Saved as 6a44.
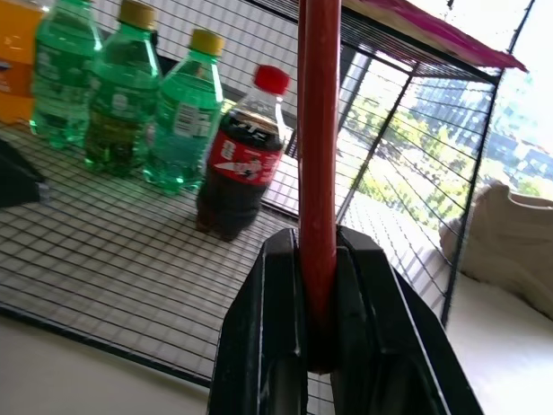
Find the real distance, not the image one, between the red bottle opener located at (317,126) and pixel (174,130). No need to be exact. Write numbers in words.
Twenty-eight centimetres
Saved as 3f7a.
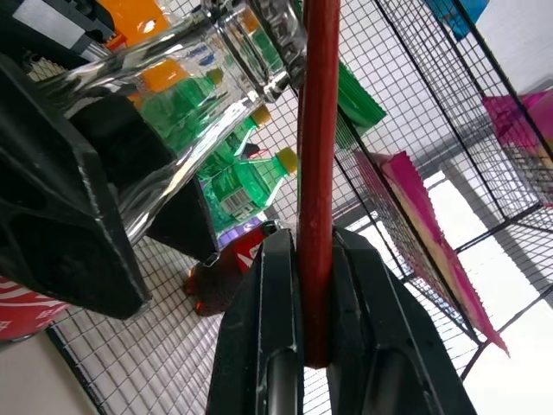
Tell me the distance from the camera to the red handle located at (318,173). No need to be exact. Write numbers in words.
Seven centimetres
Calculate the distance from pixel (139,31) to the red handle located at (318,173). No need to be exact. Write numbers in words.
Thirty-nine centimetres
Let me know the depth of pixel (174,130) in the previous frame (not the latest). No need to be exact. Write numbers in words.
Thirty-three centimetres
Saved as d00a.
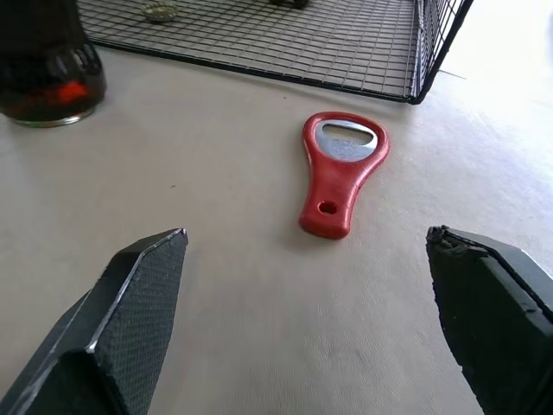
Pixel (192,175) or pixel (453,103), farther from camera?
Pixel (453,103)
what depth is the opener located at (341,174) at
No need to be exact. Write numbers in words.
Fifteen centimetres
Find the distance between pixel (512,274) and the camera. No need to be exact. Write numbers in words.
Seven centimetres
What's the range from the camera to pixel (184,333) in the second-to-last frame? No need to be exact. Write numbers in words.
Twenty-nine centimetres
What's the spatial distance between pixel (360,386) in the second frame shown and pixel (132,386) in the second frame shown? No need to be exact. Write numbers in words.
Twenty centimetres
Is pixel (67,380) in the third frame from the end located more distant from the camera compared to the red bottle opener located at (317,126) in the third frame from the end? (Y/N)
Y
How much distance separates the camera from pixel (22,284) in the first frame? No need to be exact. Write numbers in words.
Twenty-one centimetres
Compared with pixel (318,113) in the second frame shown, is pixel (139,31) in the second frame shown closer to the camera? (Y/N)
N
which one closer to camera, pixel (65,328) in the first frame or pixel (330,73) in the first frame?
Pixel (330,73) in the first frame
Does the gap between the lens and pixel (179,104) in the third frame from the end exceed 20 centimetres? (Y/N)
Y
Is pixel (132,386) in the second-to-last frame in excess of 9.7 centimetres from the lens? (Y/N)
Y
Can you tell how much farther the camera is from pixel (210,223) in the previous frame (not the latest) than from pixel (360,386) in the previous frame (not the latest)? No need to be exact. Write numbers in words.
Ten centimetres
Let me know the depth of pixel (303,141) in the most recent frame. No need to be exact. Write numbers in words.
Eighteen centimetres
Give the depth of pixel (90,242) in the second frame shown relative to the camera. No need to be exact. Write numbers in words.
Seven centimetres
